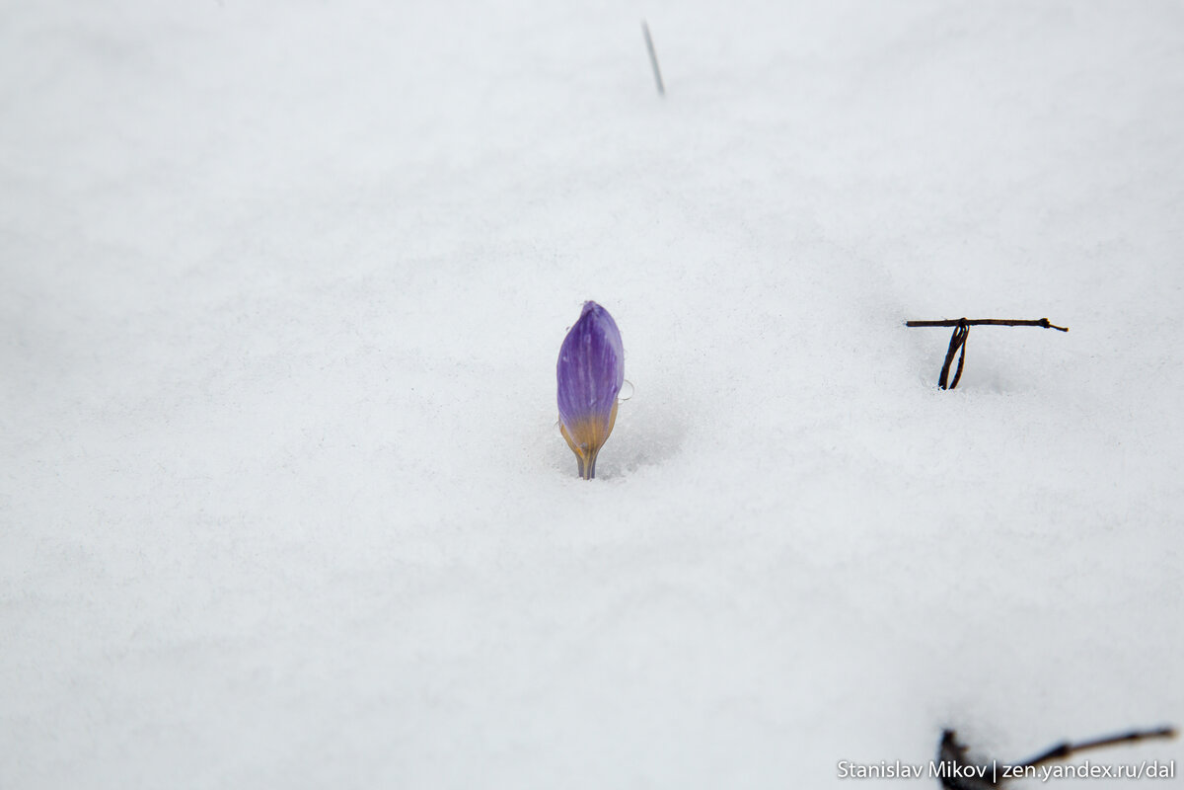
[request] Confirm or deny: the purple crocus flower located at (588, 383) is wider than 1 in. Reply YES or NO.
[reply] NO
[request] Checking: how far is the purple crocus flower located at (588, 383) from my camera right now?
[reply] 213 mm
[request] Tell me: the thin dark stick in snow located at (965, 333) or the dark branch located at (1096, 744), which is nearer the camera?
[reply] the dark branch
